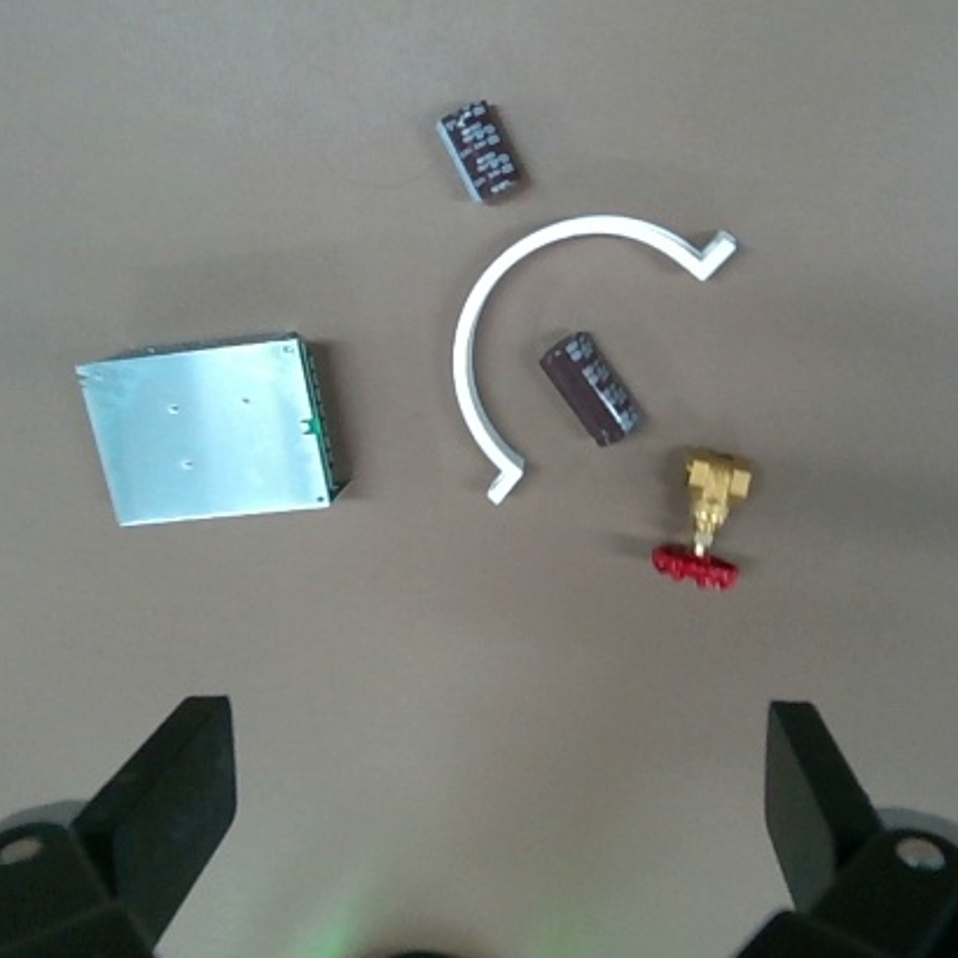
If the image is split into two equal columns numbered 0 and 1 from the right, which holds the white curved strip, column 1 or column 0? -> column 0
Quick one, camera's view: which side of the white curved strip is farther from the gripper, right or left? -> right
